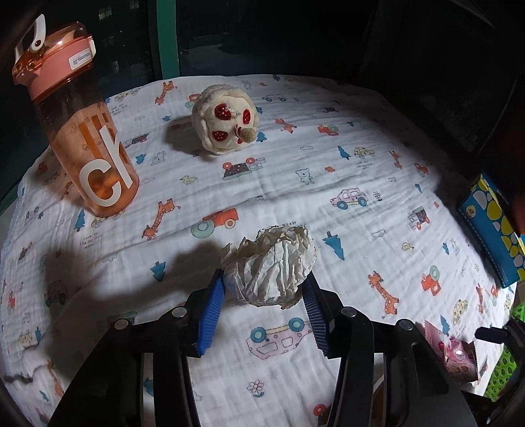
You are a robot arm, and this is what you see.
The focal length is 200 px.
width of the crumpled paper ball? (in centimetres) Answer in JSON. -> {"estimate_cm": 5.1}
closer one? the crumpled paper ball / the printed cloth
Answer in JSON. -> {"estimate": "crumpled paper ball"}
What distance separates the plush toy from the camera? (in centimetres) Answer in JSON. -> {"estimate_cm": 19.9}
Estimate the true distance between the printed cloth at [328, 164] and the plush toy at [226, 120]. (in centimetres) Answer in JSON. -> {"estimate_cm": 14.6}
